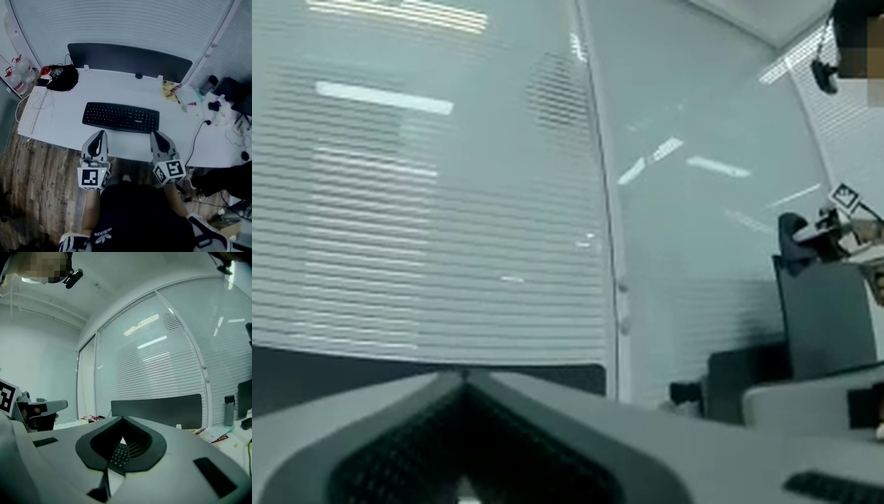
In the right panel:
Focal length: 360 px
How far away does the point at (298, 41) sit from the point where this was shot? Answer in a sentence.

The point at (298, 41) is at a depth of 57.6 cm.

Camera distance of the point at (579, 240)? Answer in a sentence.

The camera is separated from the point at (579, 240) by 82.1 cm.

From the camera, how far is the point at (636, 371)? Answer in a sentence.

Along the camera's viewing axis, the point at (636, 371) is 80.1 cm out.

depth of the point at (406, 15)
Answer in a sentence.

From where the picture was taken, the point at (406, 15) is about 73.3 cm away.

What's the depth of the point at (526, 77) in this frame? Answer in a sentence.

From the viewpoint of this photo, the point at (526, 77) is 86.4 cm away.

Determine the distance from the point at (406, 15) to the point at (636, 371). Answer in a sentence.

Taking depth into account, the point at (406, 15) and the point at (636, 371) are 102.4 cm apart.

